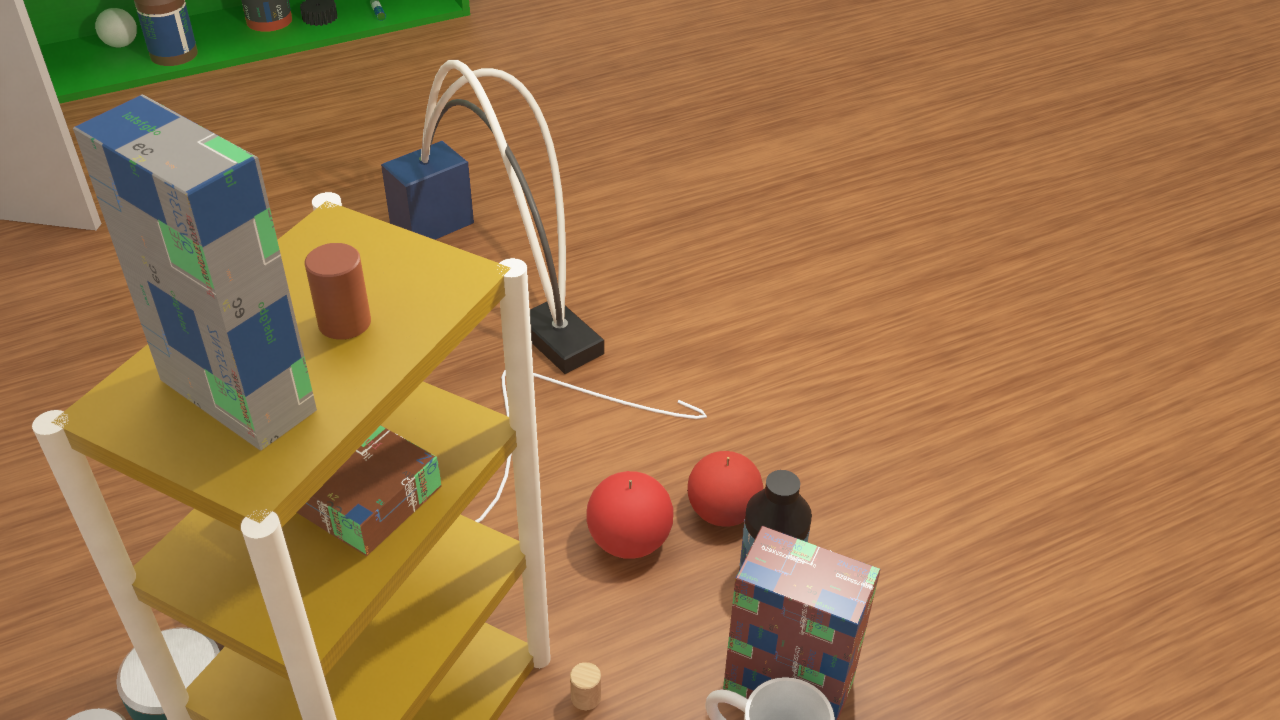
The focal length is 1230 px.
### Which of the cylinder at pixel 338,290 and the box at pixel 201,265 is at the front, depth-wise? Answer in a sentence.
That would be the box.

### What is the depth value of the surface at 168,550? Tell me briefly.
About 800 millimetres from the camera.

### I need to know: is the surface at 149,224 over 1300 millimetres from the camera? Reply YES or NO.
NO

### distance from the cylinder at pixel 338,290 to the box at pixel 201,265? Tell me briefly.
130 millimetres

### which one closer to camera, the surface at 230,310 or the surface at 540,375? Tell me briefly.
Going with the surface at 230,310.

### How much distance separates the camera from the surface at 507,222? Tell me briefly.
Looks like 1567 millimetres.

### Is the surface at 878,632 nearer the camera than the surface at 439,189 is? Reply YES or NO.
YES

